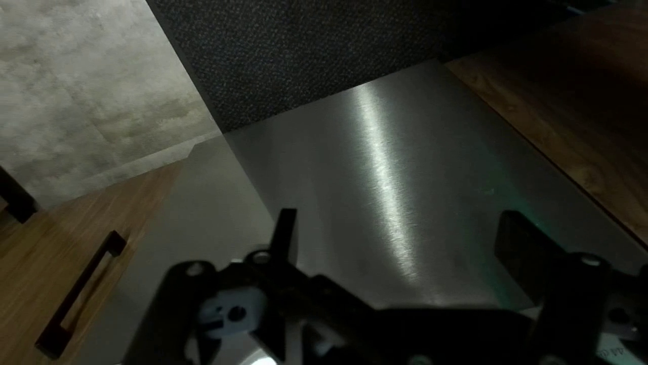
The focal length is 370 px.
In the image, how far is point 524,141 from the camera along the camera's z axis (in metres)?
0.47

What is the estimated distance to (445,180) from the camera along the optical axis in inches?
18.06

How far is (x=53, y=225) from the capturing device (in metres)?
0.86

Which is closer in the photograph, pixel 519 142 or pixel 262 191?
pixel 519 142

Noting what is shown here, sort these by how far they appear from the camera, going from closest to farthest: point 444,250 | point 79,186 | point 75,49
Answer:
1. point 444,250
2. point 75,49
3. point 79,186

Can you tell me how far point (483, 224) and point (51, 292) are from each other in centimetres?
67.6

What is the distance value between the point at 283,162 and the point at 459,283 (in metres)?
0.39

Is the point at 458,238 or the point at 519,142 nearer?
the point at 458,238

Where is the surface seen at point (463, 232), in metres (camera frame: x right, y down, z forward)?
(0.142, 0.050, 0.382)

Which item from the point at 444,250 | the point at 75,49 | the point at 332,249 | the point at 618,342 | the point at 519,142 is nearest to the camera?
the point at 618,342

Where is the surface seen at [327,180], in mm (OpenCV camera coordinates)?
(2, -5, 555)

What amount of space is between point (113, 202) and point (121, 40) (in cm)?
36.9

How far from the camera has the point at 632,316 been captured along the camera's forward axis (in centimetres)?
11.2

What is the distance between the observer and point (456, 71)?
74.9 cm

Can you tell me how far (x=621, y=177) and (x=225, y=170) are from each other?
595 millimetres

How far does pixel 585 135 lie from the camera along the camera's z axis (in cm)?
46.0

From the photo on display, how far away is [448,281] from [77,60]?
0.94 meters

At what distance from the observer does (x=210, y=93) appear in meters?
0.91

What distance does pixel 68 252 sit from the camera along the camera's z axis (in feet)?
2.36

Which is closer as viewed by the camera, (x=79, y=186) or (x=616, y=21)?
(x=616, y=21)

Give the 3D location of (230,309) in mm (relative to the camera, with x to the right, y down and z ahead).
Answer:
(-29, 38, 112)

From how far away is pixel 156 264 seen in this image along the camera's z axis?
52.8 centimetres

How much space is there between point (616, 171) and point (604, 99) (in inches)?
6.55
